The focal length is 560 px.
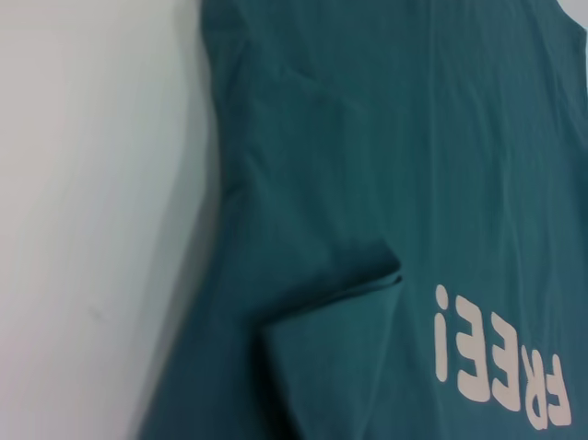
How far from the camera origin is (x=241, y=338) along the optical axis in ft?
0.599

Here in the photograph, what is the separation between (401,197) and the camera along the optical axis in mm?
292

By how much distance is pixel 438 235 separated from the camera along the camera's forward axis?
0.313 m

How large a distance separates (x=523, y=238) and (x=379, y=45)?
0.601 feet

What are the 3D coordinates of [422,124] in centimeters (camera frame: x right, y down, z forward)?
(7.6, -5.6, 33.4)

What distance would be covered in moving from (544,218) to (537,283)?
0.222ft

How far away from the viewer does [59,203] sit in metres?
0.158

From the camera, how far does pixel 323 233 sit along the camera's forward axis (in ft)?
0.769

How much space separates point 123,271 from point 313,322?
79 millimetres

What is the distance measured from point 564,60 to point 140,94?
0.562 meters

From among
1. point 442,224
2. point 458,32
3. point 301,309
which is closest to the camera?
point 301,309

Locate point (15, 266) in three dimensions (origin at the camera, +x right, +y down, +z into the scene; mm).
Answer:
(-71, 12, 144)

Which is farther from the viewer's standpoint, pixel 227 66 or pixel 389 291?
pixel 389 291

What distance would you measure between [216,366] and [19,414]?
0.056 metres

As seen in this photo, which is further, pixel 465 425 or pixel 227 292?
pixel 465 425

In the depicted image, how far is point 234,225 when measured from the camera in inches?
7.67

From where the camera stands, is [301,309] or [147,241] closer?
[147,241]

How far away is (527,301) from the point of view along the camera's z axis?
0.383 m

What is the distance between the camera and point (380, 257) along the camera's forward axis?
263 mm

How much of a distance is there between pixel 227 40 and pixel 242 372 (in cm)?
12.5

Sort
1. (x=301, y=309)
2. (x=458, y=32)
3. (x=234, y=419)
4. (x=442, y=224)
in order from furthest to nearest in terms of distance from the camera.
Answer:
(x=458, y=32), (x=442, y=224), (x=301, y=309), (x=234, y=419)

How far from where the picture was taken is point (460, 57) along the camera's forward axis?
0.404 meters

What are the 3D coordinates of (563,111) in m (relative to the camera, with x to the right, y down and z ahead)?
(0.268, -0.108, 0.568)
